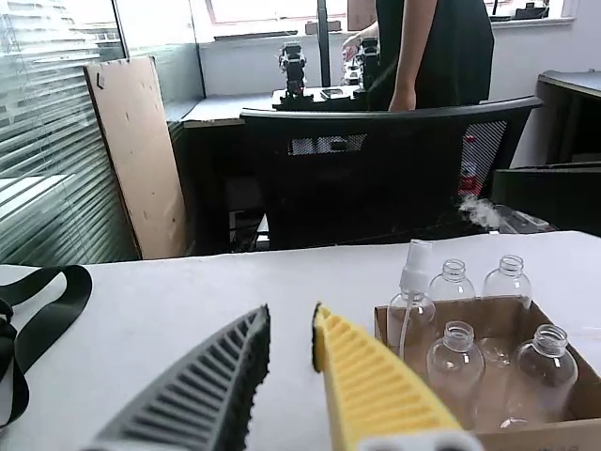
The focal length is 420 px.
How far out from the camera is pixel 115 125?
1.169m

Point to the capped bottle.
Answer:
(414, 287)

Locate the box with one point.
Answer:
(380, 319)

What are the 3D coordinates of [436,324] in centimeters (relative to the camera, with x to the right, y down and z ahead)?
(12.1, 8.8, 38.0)

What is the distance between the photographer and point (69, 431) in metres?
0.394

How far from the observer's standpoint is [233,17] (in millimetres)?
2291

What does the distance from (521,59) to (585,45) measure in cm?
33.5

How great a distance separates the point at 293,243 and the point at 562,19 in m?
2.208

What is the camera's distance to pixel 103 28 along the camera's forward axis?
1211 mm

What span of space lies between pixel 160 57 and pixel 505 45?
1.769 m

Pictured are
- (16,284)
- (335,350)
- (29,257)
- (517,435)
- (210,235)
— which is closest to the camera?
(335,350)

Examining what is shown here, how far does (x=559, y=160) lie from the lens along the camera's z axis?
2.401 m

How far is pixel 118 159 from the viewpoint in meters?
1.172

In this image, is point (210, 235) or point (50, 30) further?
point (210, 235)

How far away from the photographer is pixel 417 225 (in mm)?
824

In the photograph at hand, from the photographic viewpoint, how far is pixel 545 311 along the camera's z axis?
0.482 metres

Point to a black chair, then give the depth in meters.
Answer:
(375,170), 0.758 meters

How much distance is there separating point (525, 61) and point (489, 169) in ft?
6.381

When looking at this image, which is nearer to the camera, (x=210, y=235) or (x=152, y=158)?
(x=152, y=158)

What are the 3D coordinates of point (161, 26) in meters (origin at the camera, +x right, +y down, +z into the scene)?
(-0.561, -0.804, 1.711)
